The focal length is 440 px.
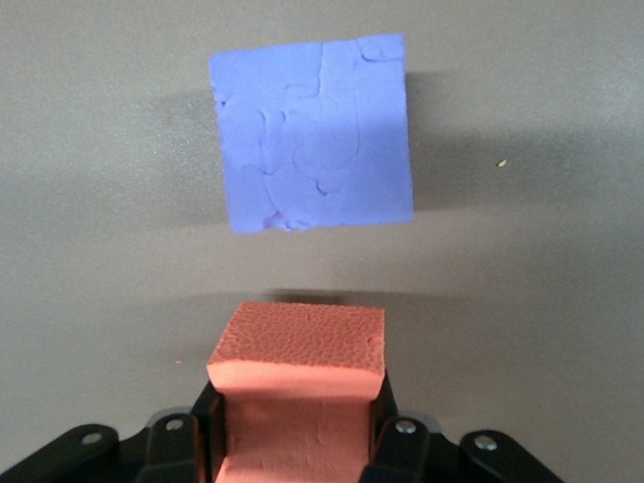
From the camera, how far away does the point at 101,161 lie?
20.4cm

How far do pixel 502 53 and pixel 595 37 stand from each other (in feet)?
0.13

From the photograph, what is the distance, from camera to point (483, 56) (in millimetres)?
185

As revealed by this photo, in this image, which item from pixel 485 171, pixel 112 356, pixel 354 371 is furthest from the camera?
pixel 112 356

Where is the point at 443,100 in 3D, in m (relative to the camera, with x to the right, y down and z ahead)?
(0.053, -0.062, 0.190)

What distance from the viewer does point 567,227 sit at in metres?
0.20

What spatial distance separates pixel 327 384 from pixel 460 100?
133 millimetres

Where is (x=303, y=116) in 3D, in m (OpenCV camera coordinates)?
(-0.006, -0.039, 0.138)

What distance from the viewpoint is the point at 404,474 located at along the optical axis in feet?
0.30

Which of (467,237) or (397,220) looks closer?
(397,220)

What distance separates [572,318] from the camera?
0.21 metres

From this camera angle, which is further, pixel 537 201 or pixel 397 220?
pixel 537 201

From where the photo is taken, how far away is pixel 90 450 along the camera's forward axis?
0.10 meters

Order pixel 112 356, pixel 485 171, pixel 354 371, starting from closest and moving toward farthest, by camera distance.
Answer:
1. pixel 354 371
2. pixel 485 171
3. pixel 112 356

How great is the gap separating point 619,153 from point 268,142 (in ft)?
0.52

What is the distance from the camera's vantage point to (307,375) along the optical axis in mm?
132

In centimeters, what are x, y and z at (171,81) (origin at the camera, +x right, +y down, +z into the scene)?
(-6.7, -7.1, 19.5)

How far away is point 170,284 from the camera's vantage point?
0.702 ft

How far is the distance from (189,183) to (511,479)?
16.9 cm

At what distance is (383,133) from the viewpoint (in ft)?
0.45

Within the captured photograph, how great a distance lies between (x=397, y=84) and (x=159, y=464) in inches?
4.76

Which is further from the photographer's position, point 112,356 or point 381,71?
point 112,356

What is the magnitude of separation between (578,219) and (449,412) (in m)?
0.11
